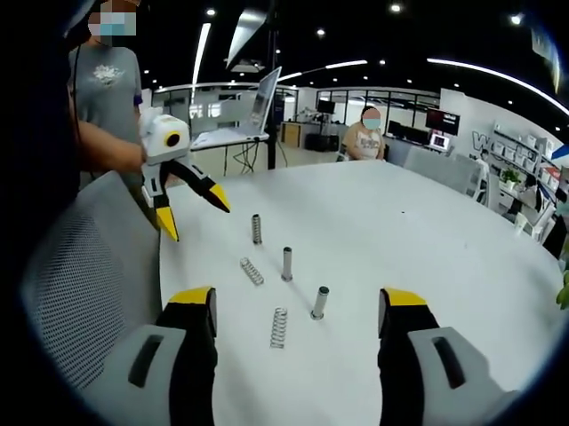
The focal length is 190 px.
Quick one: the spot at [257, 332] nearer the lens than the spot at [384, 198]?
yes
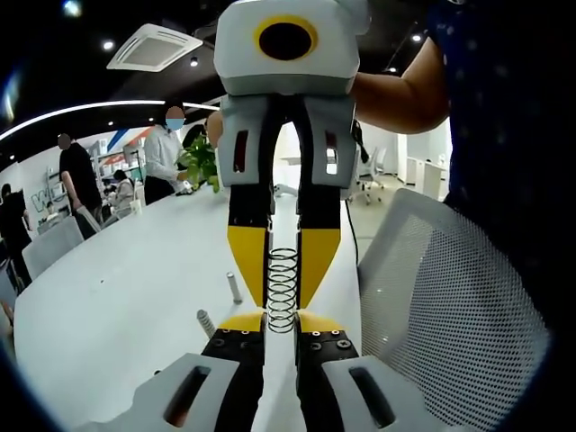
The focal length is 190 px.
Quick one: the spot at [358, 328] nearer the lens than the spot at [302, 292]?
no
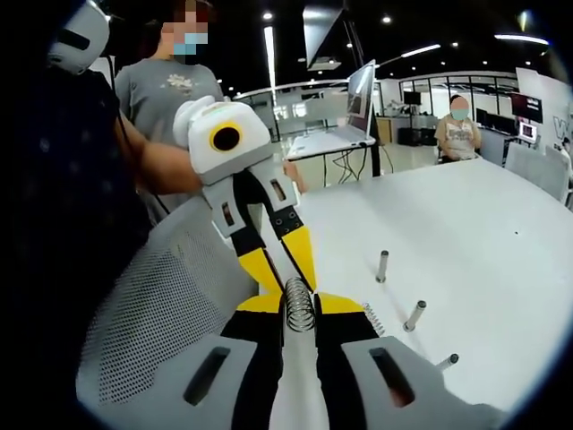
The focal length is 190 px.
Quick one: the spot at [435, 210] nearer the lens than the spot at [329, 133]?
yes
